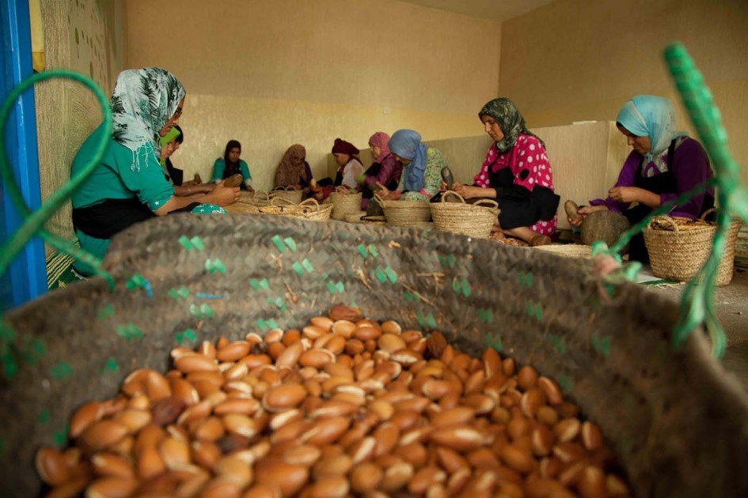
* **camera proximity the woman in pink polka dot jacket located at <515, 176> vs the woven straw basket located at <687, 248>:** the woven straw basket
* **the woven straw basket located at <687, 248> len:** 0.36 m
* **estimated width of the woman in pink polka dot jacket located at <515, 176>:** 0.60 m
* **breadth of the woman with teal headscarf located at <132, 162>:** 0.56 m
